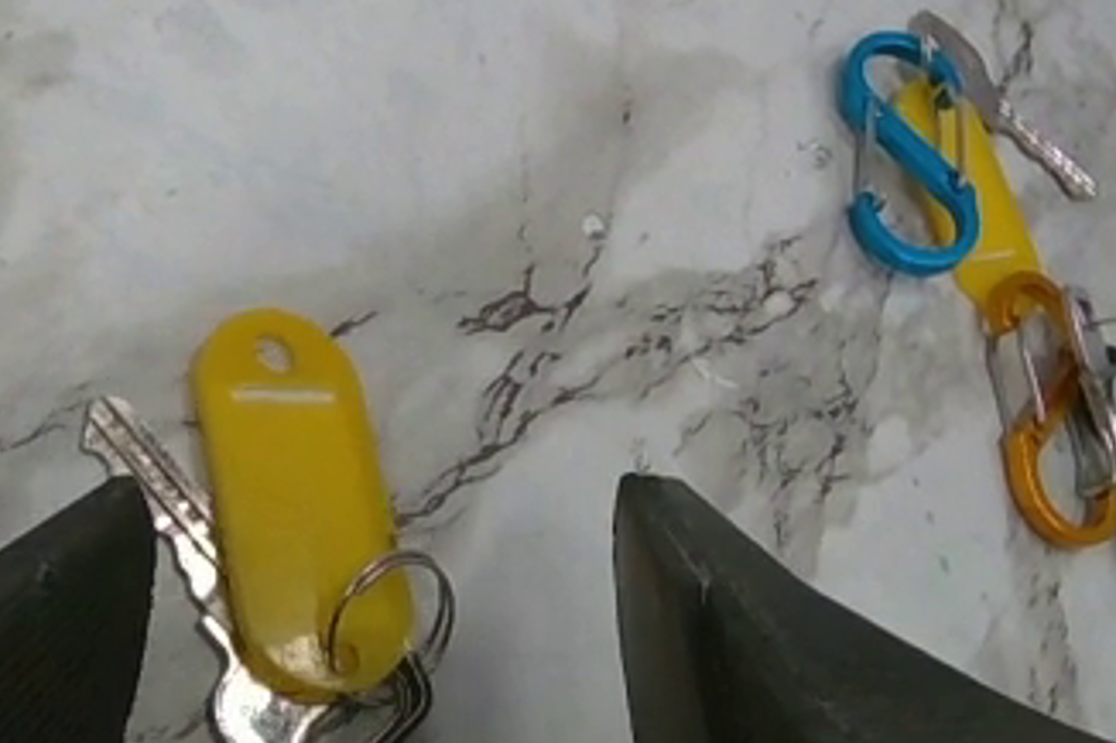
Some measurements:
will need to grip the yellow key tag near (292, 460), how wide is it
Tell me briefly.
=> 0.8 inches or so.
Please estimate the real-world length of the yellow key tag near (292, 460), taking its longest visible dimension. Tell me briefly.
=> 1.9 inches end to end.
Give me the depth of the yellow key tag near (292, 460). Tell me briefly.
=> Maybe 6.3 inches.
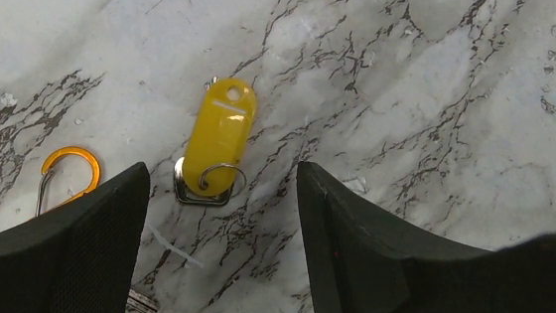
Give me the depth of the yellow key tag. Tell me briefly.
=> Maybe 6.1 inches.
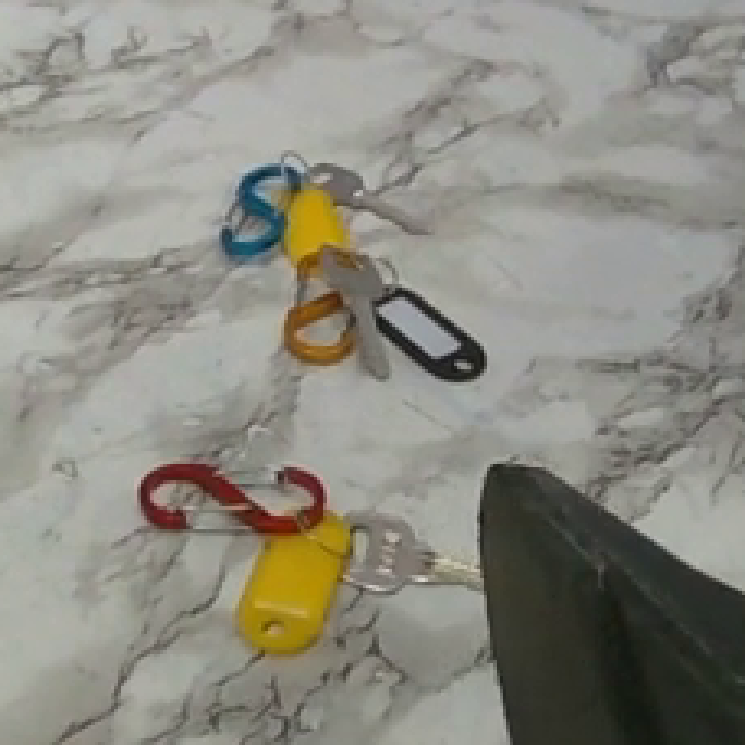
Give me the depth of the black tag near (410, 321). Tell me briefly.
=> Maybe 16.6 inches.
